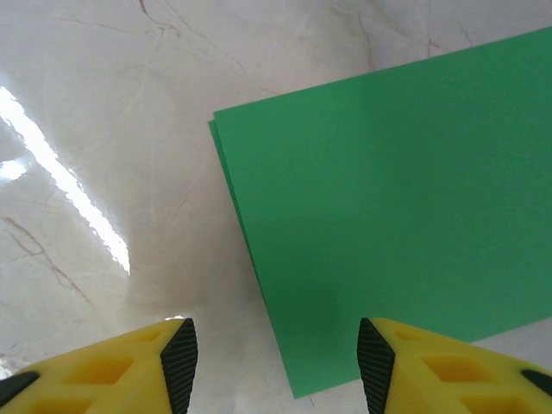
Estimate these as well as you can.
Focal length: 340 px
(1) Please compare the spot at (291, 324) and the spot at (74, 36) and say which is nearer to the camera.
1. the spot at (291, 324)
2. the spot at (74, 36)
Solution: 2
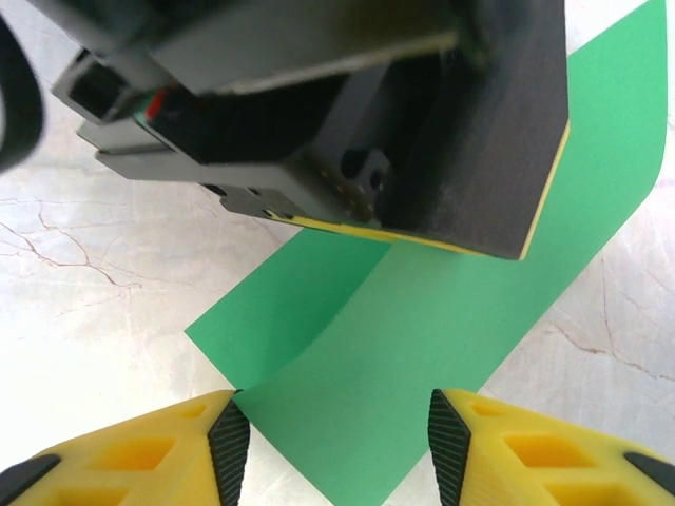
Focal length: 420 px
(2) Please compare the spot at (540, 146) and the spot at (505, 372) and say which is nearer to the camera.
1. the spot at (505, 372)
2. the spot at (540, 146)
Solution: 2
